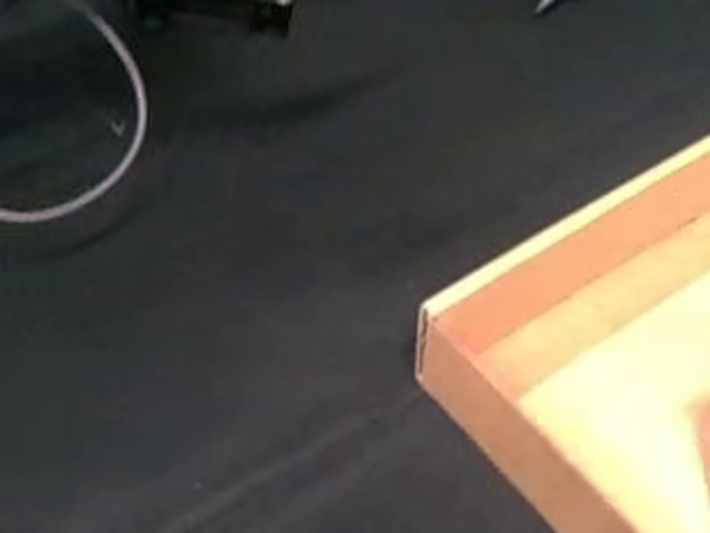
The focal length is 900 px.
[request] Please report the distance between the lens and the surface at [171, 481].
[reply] 281 millimetres.
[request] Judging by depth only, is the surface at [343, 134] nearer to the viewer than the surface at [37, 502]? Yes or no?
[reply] No.
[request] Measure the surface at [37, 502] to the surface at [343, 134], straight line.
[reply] 199 millimetres.
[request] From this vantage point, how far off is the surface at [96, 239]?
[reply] 347 millimetres.
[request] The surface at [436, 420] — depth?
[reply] 298 millimetres.
